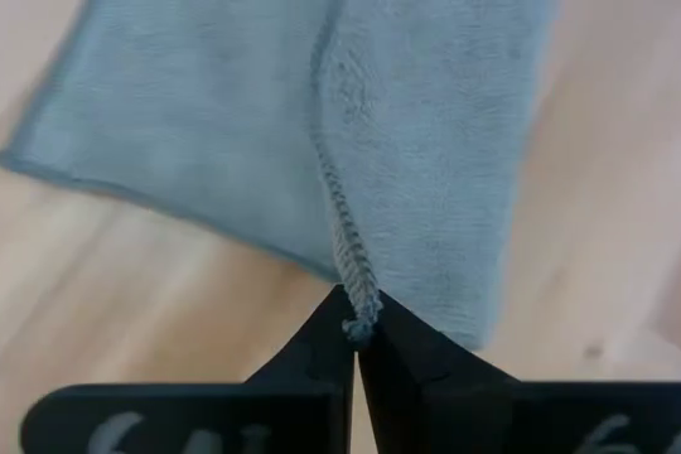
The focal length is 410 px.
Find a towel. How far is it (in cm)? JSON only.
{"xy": [308, 124], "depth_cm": 16.7}
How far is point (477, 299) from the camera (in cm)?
16.9
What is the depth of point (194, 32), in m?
0.164
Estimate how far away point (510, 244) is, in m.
0.175
